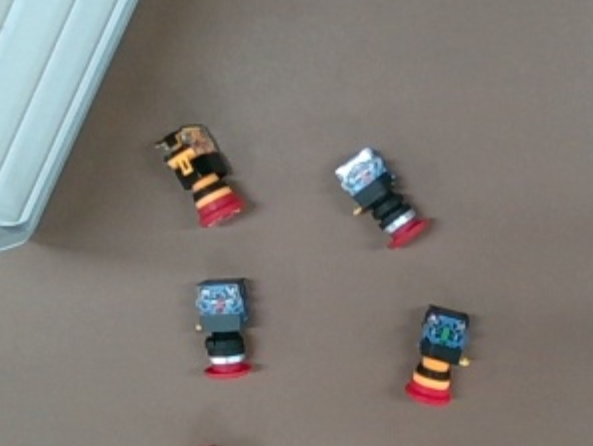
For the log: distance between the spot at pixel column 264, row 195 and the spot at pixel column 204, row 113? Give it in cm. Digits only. 8.0
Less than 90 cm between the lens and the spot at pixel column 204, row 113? yes
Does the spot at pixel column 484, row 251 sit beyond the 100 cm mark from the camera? no
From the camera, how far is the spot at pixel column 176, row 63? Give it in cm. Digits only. 63.4
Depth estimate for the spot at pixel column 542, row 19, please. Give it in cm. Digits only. 59.1
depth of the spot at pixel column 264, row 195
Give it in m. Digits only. 0.638
